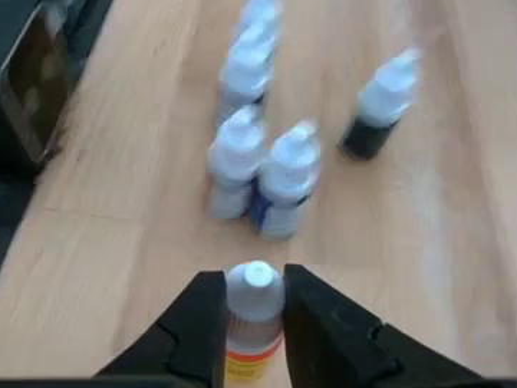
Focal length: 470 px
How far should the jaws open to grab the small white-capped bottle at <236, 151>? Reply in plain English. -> Something like 0.6 inches.
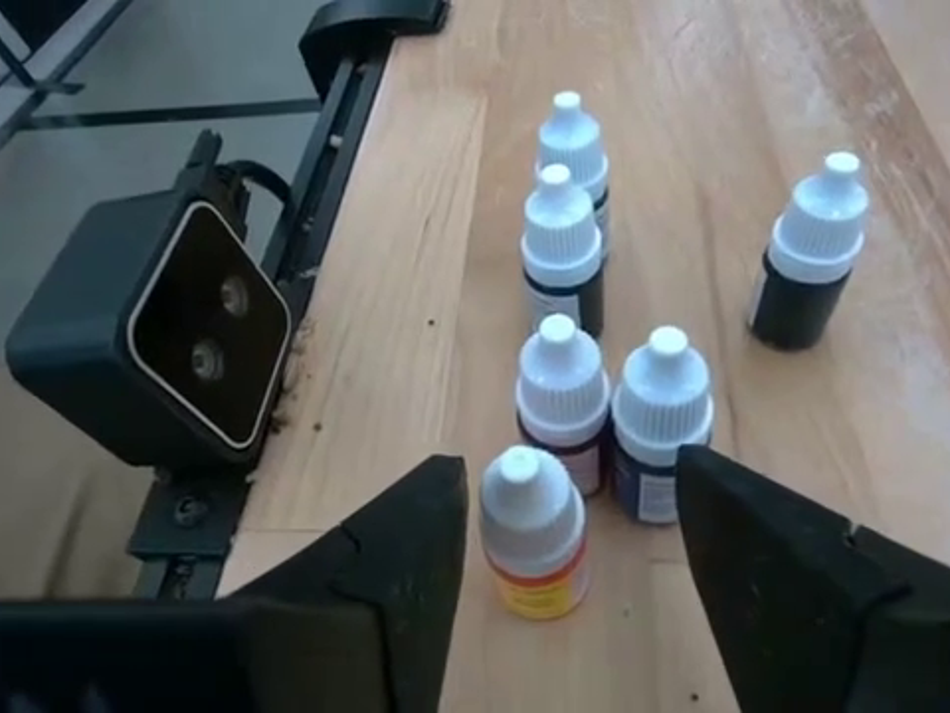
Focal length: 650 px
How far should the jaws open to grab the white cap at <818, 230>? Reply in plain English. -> Something like 0.7 inches.
